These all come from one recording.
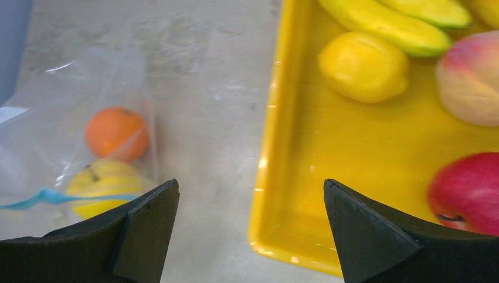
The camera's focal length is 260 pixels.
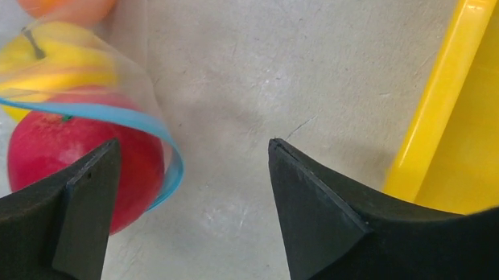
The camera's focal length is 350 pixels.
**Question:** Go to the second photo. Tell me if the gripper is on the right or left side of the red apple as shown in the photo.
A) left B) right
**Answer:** B)

